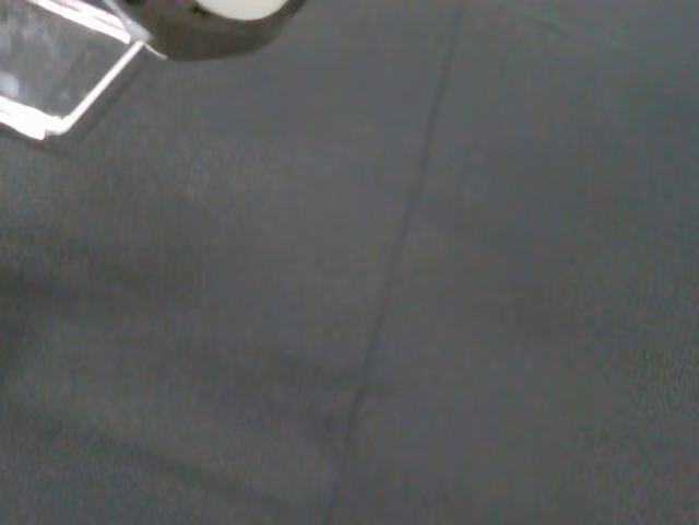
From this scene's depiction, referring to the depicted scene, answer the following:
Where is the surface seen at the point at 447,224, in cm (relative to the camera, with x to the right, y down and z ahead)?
(5.6, -2.3, 39.2)

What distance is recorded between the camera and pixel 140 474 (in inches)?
10.75

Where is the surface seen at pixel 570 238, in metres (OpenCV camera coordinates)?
(0.134, -0.015, 0.411)

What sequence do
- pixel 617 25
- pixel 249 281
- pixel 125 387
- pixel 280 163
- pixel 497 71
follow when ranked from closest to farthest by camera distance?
pixel 125 387, pixel 249 281, pixel 280 163, pixel 497 71, pixel 617 25

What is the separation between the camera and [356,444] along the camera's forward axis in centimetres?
30.3

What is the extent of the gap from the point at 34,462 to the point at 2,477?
12 mm

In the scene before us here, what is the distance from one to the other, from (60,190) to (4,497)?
150mm

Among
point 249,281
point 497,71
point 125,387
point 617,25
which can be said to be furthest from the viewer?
point 617,25

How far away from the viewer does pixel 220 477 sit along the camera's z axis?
0.28 m

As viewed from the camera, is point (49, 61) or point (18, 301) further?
point (49, 61)

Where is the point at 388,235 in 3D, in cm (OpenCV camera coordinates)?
(2.0, -1.6, 37.6)

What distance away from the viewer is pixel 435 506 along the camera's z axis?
0.30m

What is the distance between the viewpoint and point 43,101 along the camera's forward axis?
1.198ft

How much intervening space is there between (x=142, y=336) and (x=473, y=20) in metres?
0.36

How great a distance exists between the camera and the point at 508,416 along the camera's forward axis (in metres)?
0.33

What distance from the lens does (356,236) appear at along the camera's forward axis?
0.37 m

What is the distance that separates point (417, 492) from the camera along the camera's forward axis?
0.30m

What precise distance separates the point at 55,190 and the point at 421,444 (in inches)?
8.60

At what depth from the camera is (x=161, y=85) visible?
1.292 ft

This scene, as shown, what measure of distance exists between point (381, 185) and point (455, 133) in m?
0.08

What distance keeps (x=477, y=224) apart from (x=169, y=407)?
20.6cm

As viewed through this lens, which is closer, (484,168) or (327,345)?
(327,345)

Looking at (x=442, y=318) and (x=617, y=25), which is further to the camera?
(x=617, y=25)
